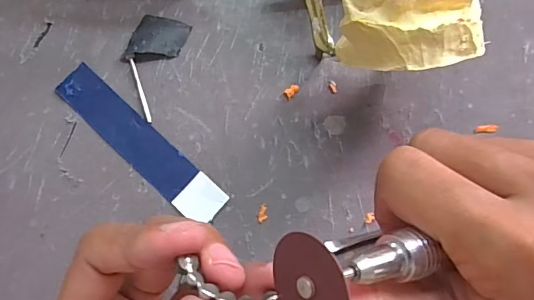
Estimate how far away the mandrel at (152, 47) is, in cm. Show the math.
Opposite edges: (188, 24), (146, 121)
Actual size ≈ 5.6 cm
Size in pixels = √((188 - 146)² + (121 - 24)²) = 106 px
Focal length ≈ 450 px
Distance from the camera = focal length × actual size / size in pixels = 450 × 5.6 / 106 = 23.8 cm
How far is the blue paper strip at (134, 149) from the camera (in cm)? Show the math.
Opposite edges: (66, 77), (216, 215)
Actual size ≈ 10.1 cm
Size in pixels = √((216 - 66)² + (215 - 77)²) = 204 px
Distance from the camera = focal length × actual size / size in pixels = 450 × 10.1 / 204 = 22.3 cm
